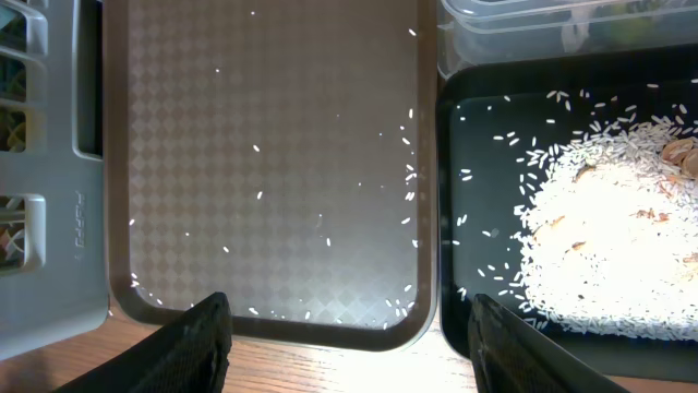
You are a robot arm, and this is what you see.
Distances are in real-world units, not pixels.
Give me the direct distance from the point at (423, 176) to the point at (74, 357). Round it.
40 centimetres

What's the distance from my viewpoint to the point at (292, 171)? Round it.
29 centimetres

what depth is the point at (74, 357) at
Round it.
36 centimetres

